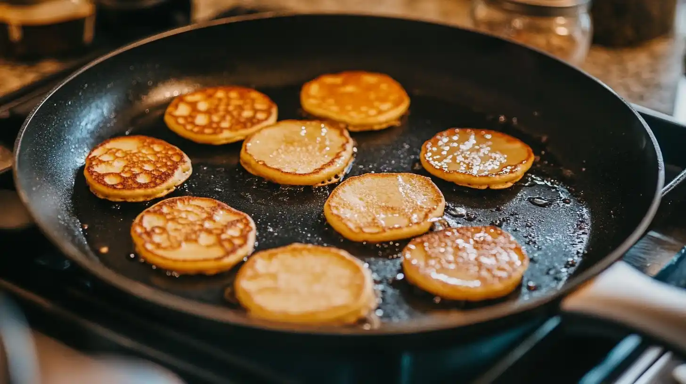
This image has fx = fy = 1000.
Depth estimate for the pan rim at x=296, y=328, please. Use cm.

Around 46cm.

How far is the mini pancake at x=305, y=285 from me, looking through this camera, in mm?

527mm from the camera.

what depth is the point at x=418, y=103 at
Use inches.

Approximately 28in.

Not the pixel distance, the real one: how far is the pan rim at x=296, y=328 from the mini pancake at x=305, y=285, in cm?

Estimated: 7cm.

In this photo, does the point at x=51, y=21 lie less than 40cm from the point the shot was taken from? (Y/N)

N.

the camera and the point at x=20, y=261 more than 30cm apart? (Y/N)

Y.

